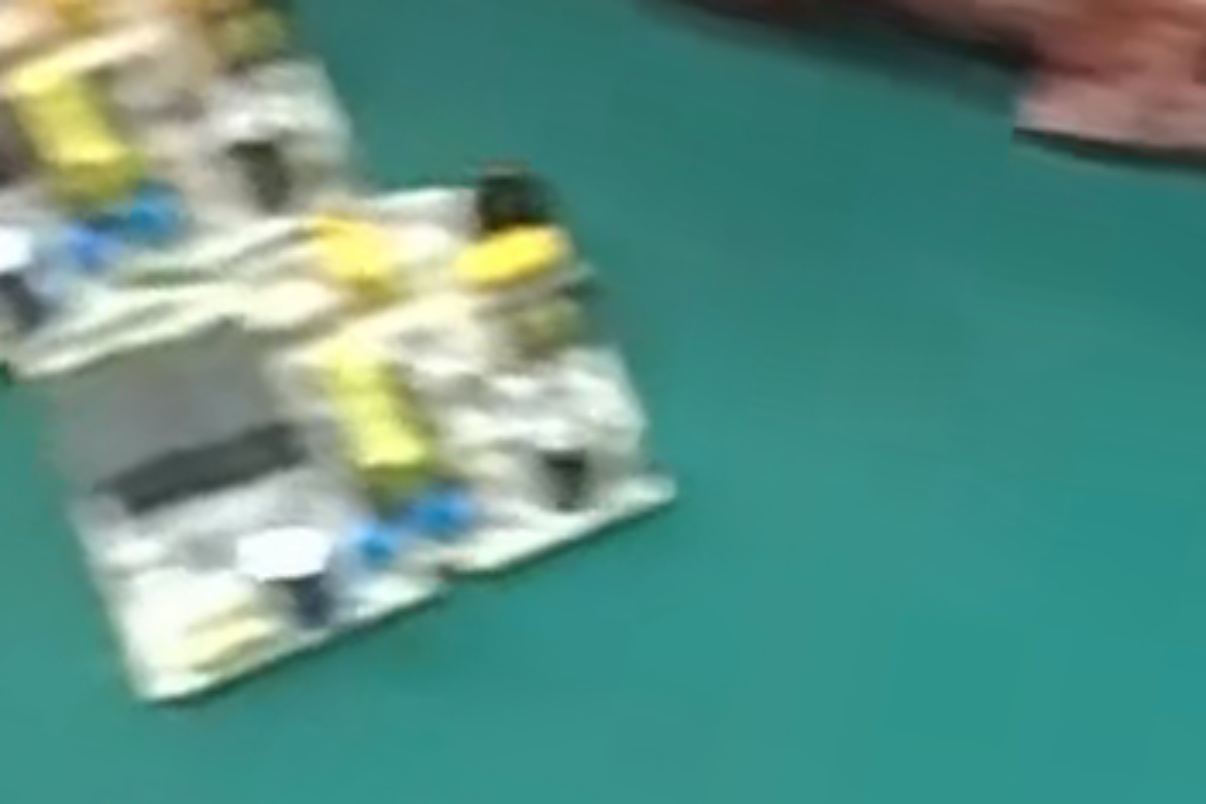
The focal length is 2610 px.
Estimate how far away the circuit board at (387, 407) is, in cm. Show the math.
Edge pixels: (69, 521), (595, 314)
True size ≈ 8.4 cm
Apparent size = √((595 - 69)² + (521 - 314)²) = 565 px
Depth = focal length · true size / apparent size = 2610 · 8.4 / 565 = 38.8 cm
